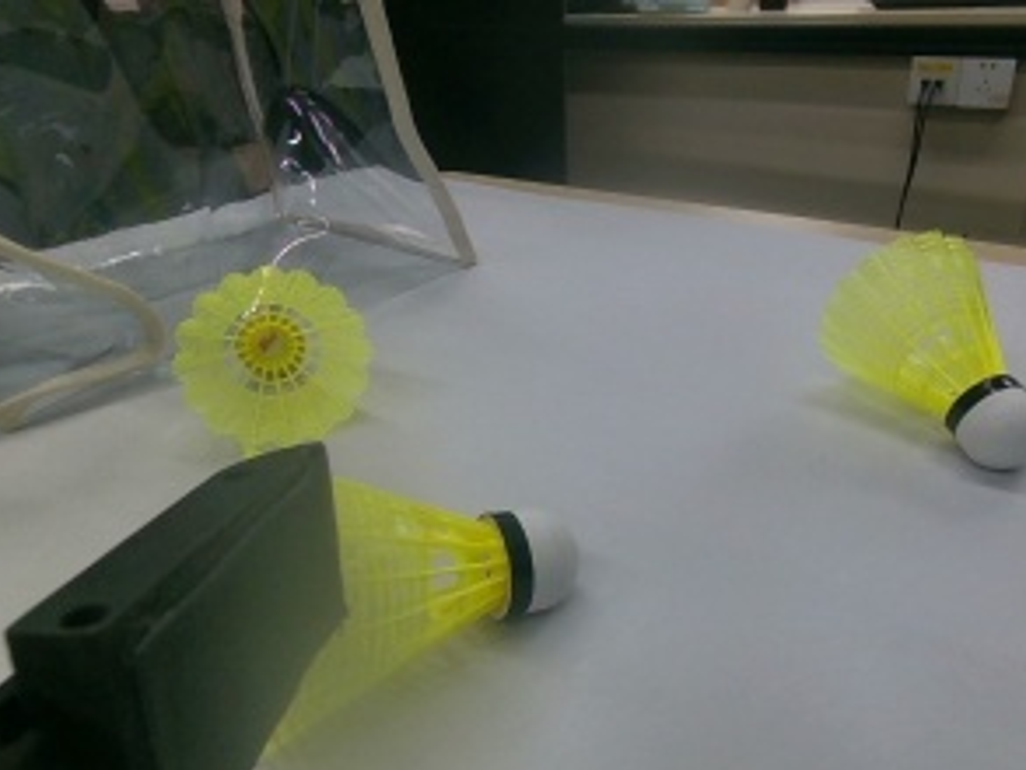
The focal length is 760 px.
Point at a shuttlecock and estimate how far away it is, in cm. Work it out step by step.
Pixel: (905, 327)
Endpoints: (877, 252), (967, 457)
Span in the image = √((967 − 877)² + (457 − 252)²) = 224 px
Real span ≈ 7.7 cm
Distance from the camera = focal length × real span ÷ span in the image = 760 × 7.7 ÷ 224 = 26.1 cm
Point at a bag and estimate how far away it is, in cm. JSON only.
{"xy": [148, 148], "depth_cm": 33.7}
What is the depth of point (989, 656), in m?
0.180
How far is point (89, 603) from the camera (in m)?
0.058
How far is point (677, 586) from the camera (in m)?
0.206
